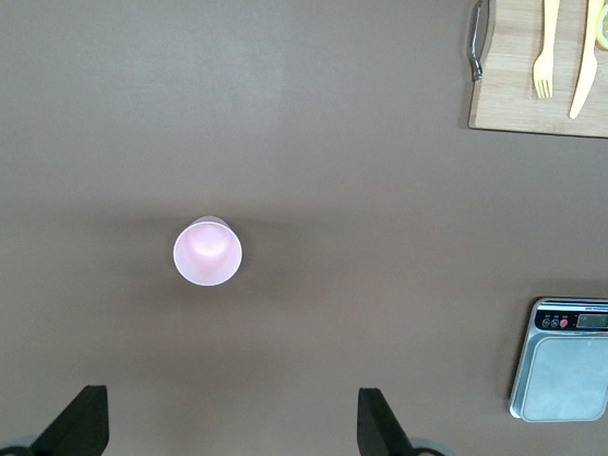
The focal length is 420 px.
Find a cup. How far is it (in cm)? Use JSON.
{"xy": [206, 250], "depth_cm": 55.0}
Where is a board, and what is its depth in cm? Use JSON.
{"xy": [521, 102], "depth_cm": 55.0}
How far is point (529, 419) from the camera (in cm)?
65.5
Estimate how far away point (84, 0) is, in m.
0.475
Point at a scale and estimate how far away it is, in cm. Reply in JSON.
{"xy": [564, 364], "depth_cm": 63.3}
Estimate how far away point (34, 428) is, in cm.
60.1
